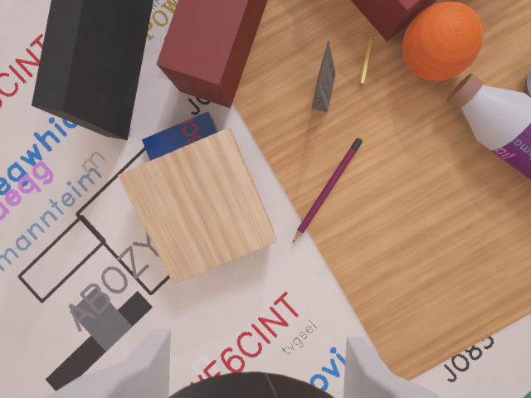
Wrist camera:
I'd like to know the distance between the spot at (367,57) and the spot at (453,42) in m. 0.082m
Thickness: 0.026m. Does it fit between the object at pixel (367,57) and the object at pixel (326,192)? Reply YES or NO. YES
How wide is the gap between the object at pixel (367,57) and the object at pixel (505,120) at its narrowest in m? 0.078m
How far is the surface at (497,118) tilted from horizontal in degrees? 40°
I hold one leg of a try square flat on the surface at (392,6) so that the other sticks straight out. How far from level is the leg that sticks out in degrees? 0°
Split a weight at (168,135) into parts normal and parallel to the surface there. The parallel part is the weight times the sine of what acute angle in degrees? 0°
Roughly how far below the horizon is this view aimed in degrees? 87°
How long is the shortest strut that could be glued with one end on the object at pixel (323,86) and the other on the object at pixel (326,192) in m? 0.039m
